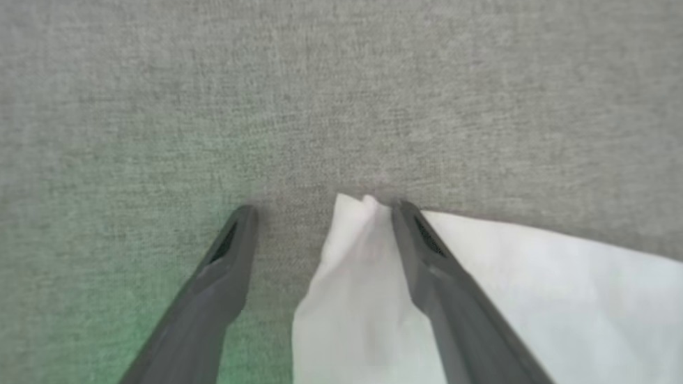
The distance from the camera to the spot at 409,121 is 11.7 cm.
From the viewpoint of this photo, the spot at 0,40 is 11.2 cm away.
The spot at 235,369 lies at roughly 11.7 cm from the camera.
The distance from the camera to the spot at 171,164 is 11.5 cm.
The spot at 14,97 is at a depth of 11.3 cm.
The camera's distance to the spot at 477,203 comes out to 12.0 cm.
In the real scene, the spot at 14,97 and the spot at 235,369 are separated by 12.2 cm, point to point.
